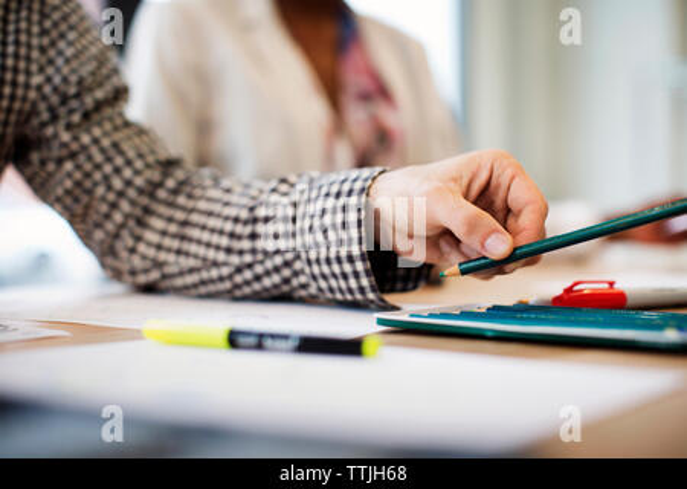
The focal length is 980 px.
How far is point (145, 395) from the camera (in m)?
0.460
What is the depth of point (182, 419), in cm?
44.6
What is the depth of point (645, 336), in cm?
50.3
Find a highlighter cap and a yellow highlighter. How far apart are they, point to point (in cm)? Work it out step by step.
Highlighter cap: pixel (187, 333), depth ≈ 54.8 cm
Yellow highlighter: pixel (257, 341), depth ≈ 52.9 cm
Gap in the image plane ≈ 4.1 cm
Depth gap = 54.8 − 52.9 = 1.9 cm
Straight-line distance = √(gap in the image plane² + depth gap²) = √(4.1² + 1.9²) = 4.5 cm
